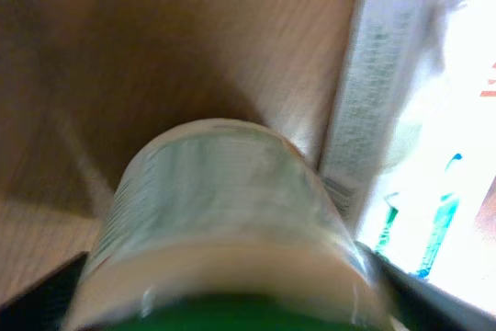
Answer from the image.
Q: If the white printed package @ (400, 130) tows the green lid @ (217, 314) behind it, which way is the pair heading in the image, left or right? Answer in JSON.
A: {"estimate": "right"}
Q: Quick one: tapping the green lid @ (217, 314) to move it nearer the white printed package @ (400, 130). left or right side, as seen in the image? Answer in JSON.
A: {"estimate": "left"}
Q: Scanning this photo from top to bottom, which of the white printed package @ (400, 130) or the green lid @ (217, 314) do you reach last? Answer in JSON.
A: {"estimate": "the green lid"}
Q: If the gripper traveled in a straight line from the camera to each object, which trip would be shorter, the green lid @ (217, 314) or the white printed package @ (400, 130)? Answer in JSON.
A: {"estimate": "the green lid"}
